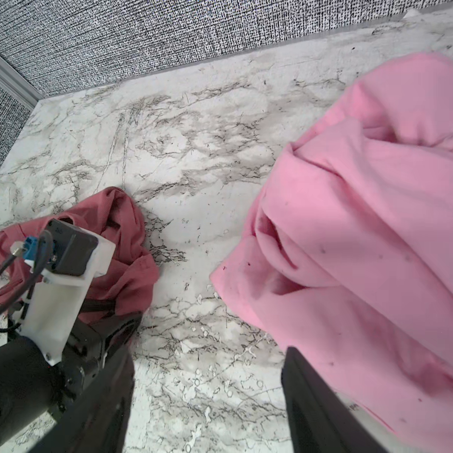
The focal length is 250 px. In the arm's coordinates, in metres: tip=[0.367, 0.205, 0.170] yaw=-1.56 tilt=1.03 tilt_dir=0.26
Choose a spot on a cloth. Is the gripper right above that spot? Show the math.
Cloth: at (376, 266)
Spot straight below the gripper: (277, 366)
Gap right in the picture ≈ 0.076 m
Gap up in the picture ≈ 0.044 m
Picture right, in the arm's axes = (cos(yaw), sin(yaw)) = (cos(-1.56), sin(-1.56)) = (0.011, -1.000)
Picture up, in the arm's axes = (-sin(yaw), cos(yaw)) = (1.000, 0.011)
Move = gap right × picture right + gap up × picture up = 0.076 × (0.011, -1.000) + 0.044 × (1.000, 0.011) = (0.045, -0.076) m
New position = tip + move = (0.367, 0.205) + (0.045, -0.076) = (0.412, 0.129) m
Distance to move = √(0.045² + (-0.076)²) = 0.088 m
Lined up (within 0.02 m)? 0.088 ≥ 0.02, so no
